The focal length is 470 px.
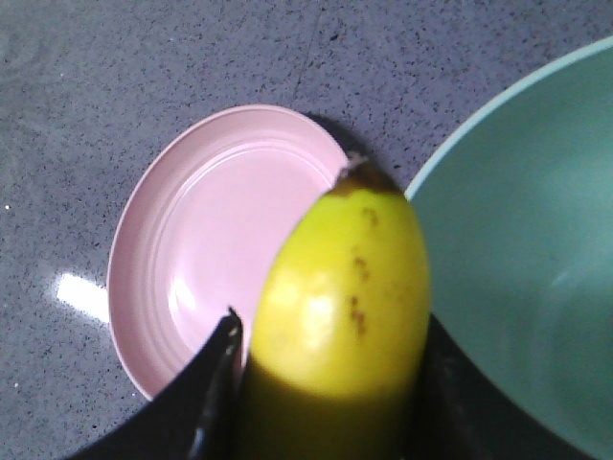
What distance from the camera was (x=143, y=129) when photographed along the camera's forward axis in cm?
39.8

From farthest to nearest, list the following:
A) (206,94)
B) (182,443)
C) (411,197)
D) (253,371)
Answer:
1. (206,94)
2. (411,197)
3. (253,371)
4. (182,443)

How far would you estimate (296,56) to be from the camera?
33.9cm

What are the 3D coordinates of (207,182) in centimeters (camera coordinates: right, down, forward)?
(-7.4, -2.7, 33.7)

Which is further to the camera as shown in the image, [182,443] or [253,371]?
[253,371]

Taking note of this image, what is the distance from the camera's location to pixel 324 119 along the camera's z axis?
1.014 feet

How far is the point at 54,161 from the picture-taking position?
1.468 feet

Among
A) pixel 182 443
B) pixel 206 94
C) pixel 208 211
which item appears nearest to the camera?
pixel 182 443

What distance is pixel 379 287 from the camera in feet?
0.277

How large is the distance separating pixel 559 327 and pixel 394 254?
14.8 centimetres

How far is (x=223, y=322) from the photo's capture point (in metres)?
0.098

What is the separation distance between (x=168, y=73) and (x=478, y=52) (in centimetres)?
25.8

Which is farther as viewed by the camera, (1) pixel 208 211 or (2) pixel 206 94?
(2) pixel 206 94

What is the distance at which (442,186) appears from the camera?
0.168m

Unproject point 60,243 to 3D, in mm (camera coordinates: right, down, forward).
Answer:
(-213, 20, 403)

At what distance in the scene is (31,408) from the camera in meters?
0.359

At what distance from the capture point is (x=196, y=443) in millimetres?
65

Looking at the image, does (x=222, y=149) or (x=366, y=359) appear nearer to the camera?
(x=366, y=359)

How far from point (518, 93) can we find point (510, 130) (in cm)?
1.5

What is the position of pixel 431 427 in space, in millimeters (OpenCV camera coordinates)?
(18, 31, 70)

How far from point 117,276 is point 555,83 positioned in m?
0.294

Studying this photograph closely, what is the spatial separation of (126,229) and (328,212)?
287 millimetres

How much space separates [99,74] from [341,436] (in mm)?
465
